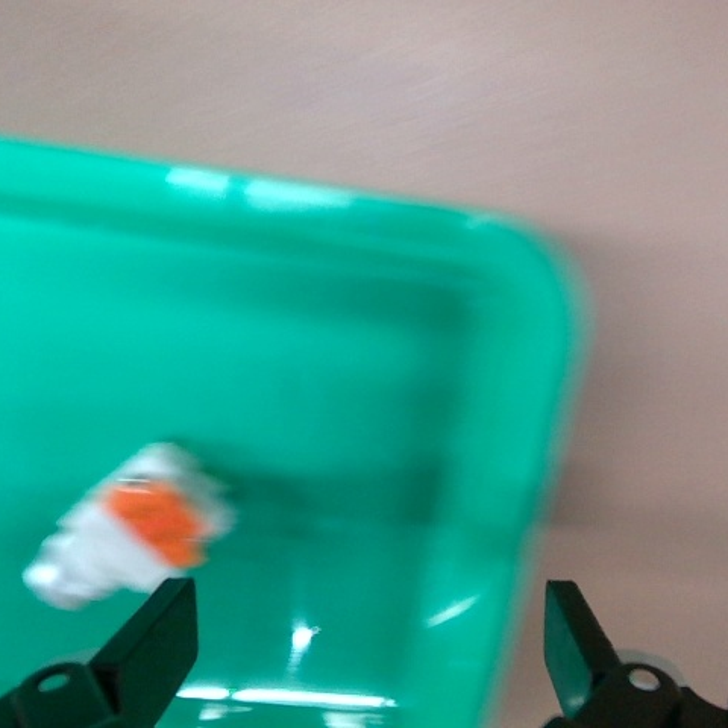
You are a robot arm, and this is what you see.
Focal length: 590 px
1. The orange-faced switch at column 135, row 527 — how far ahead of the fingertips along the approach axis?
I'd say 3.9 centimeters.
2. Sideways and up-down adjustment to point the claw at the orange-faced switch at column 135, row 527?
Move 8.5 centimeters to the left and 0.4 centimeters up to align with the orange-faced switch at column 135, row 527.
